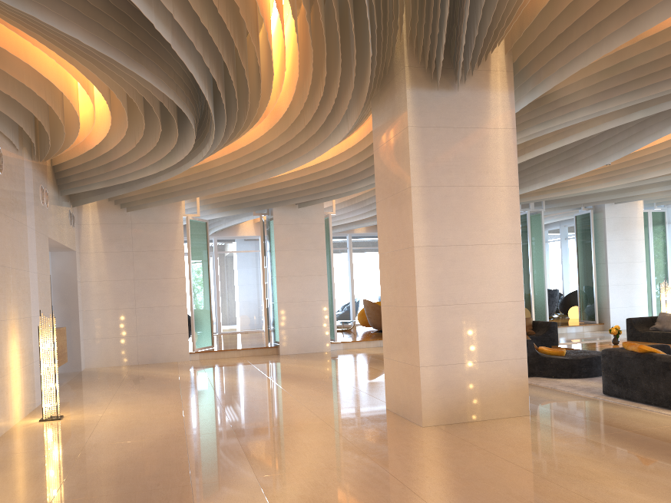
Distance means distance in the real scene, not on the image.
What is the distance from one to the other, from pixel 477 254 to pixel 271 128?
4724 mm

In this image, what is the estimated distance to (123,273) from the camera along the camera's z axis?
15835mm

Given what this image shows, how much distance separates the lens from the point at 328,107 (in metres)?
8.63

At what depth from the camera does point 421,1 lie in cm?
623

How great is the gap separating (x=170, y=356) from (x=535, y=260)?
10081 mm

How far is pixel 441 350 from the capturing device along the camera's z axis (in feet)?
23.1

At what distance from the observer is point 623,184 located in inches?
605

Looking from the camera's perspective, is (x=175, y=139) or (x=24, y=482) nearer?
(x=24, y=482)

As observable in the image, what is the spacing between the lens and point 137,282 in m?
15.9

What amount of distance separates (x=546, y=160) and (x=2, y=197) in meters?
9.75

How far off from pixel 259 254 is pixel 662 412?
18.2 meters

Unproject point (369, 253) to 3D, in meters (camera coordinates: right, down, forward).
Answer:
(1.26, 0.09, 24.95)

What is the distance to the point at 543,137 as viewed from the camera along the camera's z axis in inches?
418

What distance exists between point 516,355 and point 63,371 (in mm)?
10991

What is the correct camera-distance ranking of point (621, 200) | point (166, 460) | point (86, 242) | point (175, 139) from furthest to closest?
point (621, 200) → point (86, 242) → point (175, 139) → point (166, 460)

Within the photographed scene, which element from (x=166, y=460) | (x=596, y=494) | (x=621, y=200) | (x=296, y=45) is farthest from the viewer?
(x=621, y=200)

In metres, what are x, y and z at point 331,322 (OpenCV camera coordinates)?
(-0.11, 1.79, 17.20)

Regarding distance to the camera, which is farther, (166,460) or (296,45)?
(296,45)

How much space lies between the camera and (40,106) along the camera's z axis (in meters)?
8.86

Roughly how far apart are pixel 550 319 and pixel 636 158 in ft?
30.7

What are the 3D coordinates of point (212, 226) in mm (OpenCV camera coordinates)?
(-3758, -763, 21124)

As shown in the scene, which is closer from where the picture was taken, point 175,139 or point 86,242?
point 175,139

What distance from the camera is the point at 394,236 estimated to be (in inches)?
302
